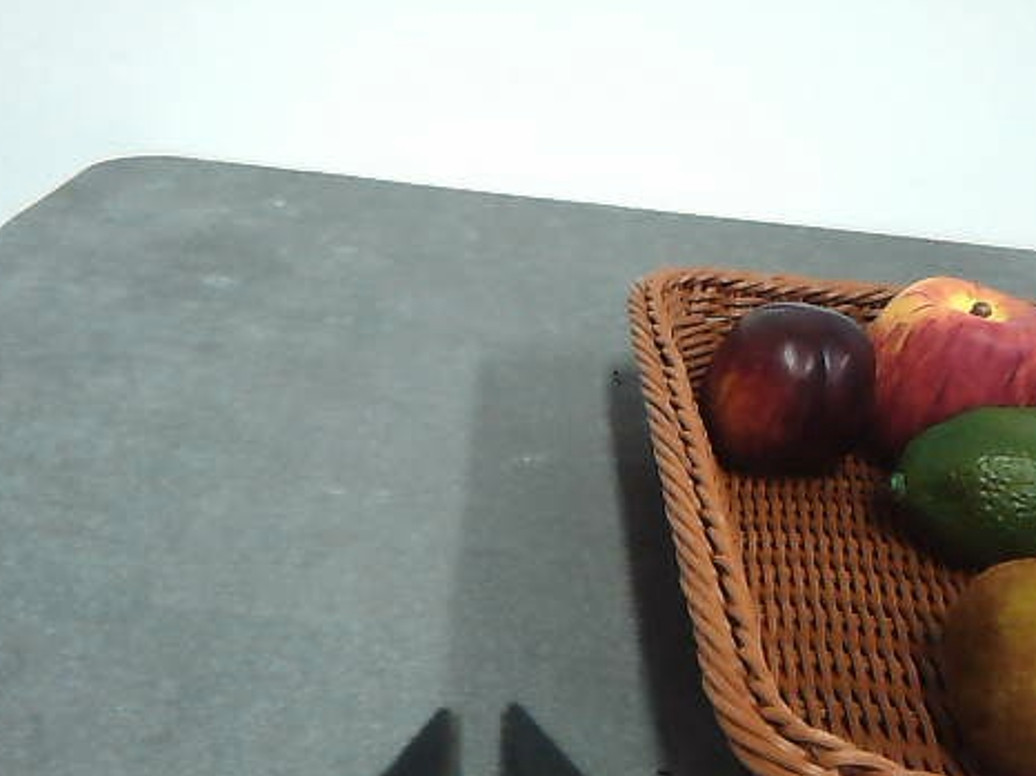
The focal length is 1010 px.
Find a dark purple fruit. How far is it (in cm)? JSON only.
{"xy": [790, 385], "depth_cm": 36.1}
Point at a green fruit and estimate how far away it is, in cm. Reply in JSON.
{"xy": [1021, 479], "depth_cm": 32.4}
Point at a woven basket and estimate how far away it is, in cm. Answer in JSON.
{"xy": [732, 605], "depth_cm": 23.7}
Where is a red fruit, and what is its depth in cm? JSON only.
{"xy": [959, 350], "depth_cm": 36.2}
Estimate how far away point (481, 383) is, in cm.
45.9
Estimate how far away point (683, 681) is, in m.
0.302
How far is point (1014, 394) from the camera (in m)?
0.360
